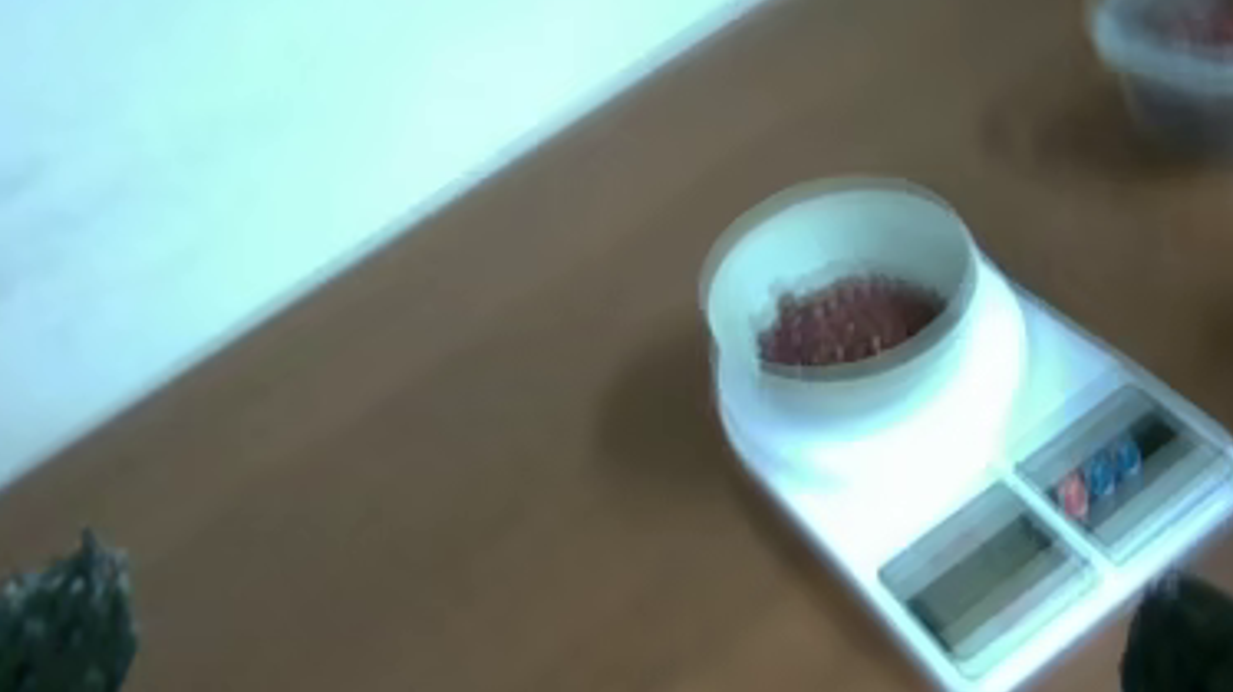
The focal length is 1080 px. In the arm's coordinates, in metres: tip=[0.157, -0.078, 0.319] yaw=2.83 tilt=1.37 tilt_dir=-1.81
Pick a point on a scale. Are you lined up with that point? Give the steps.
Scale: at (997, 502)
Where the gripper would land if lowered vertically: below the picture
Gap right in the picture ≈ 0.053 m
Gap up in the picture ≈ 0.225 m
Picture right, in the arm's axes = (cos(yaw), sin(yaw)) = (cos(2.83), sin(2.83)) = (-0.952, 0.307)
Picture up, in the arm's axes = (-sin(yaw), cos(yaw)) = (-0.307, -0.952)
Move = gap right * picture right + gap up * picture up = 0.053 * (-0.952, 0.307) + 0.225 * (-0.307, -0.952) = (-0.120, -0.198) m
Goal = tip + move = (0.157, -0.078) + (-0.120, -0.198) = (0.037, -0.276) m
Length of the move = sqrt((-0.120)^2 + (-0.198)^2) = 0.232 m
Lined up (within 0.02 m)? 0.232 >= 0.02, so no
